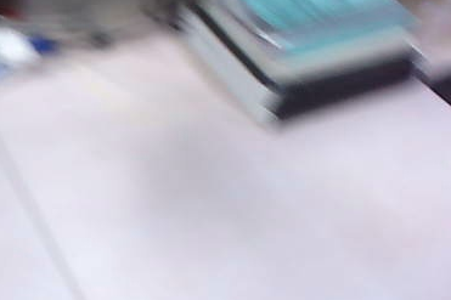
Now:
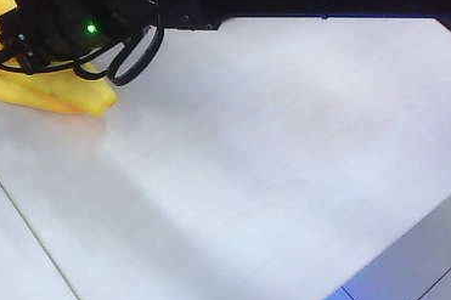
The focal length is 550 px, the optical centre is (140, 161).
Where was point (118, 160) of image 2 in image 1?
[178, 252]
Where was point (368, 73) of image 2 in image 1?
[426, 187]
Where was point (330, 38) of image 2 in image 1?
[386, 150]
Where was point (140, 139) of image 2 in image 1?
[199, 233]
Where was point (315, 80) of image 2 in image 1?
[372, 190]
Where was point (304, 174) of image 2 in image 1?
[361, 282]
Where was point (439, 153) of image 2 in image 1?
out of view
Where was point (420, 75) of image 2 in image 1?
out of view
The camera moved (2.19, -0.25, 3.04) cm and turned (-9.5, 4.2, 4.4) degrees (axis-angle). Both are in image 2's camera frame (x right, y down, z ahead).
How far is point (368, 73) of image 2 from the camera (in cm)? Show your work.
In image 1: (426, 187)
Lens distortion: small
With the camera's turn undone = (426, 187) rotated by (9.5, -4.2, -4.4) degrees = (376, 76)
Parallax in x = 376 - 368 = 8 px, too small to triangulate
Depth ≈ 68.3 cm
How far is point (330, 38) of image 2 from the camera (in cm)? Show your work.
In image 1: (386, 150)
Lens distortion: small
With the camera's turn undone = (386, 150) rotated by (9.5, -4.2, -4.4) degrees = (338, 42)
Parallax in x = 338 - 330 = 8 px, too small to triangulate
Depth ≈ 70.6 cm
